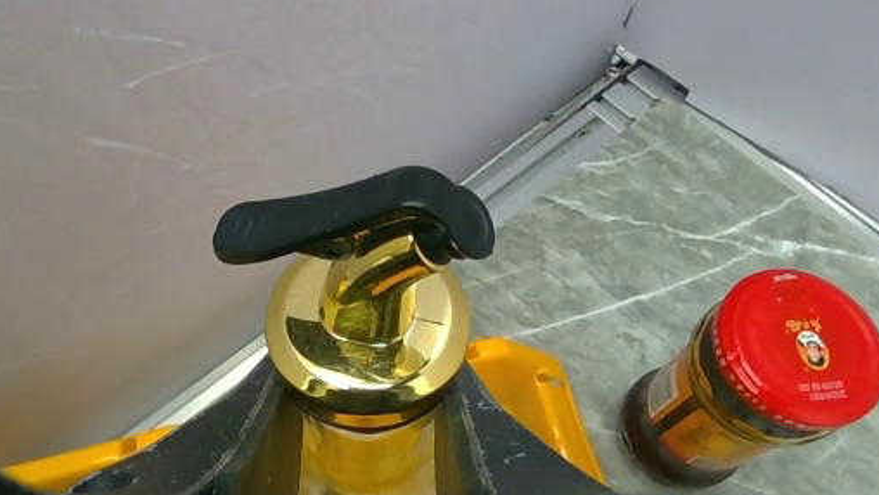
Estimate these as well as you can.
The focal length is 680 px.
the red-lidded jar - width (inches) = 2.4
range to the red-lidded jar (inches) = 10.1
